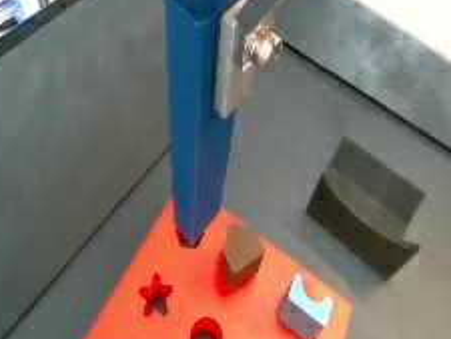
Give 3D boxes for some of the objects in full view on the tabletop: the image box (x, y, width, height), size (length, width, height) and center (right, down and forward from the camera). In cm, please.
black curved block: [307, 138, 118, 141]; [11.8, 11.1, 6.5]; [19.5, 1.8, 46.1] cm

